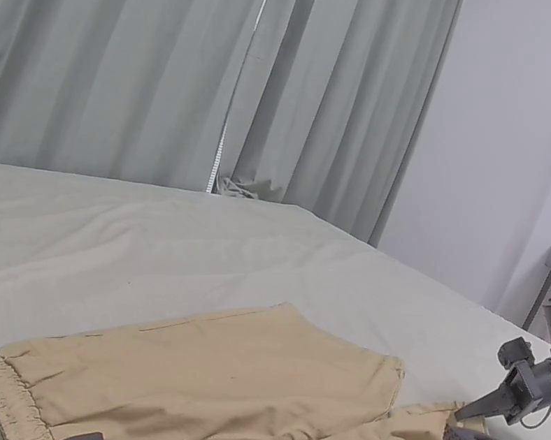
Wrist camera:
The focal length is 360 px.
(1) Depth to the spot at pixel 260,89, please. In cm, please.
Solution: Somewhere near 141.7 cm.
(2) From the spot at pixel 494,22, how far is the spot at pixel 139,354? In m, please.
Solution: I get 2.616 m.
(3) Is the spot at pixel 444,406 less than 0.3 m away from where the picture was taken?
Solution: no
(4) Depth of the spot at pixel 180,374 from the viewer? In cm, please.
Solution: 33.7 cm.
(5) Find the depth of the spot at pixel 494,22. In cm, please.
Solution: Looks like 195.3 cm.
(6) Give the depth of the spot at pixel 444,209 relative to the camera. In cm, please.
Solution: I'd say 215.4 cm.
